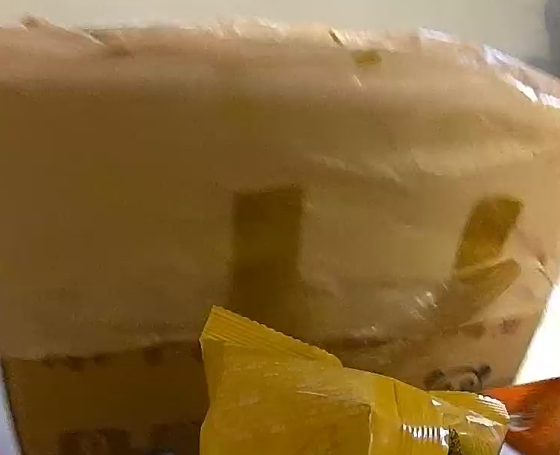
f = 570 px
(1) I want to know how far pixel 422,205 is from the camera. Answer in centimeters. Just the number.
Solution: 24.6
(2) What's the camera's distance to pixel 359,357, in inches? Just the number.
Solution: 10.3
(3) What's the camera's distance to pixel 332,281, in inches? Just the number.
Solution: 9.7
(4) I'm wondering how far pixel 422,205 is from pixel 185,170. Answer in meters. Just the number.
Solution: 0.105
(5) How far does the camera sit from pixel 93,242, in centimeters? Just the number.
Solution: 20.9
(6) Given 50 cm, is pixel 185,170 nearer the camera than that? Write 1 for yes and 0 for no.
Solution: 1
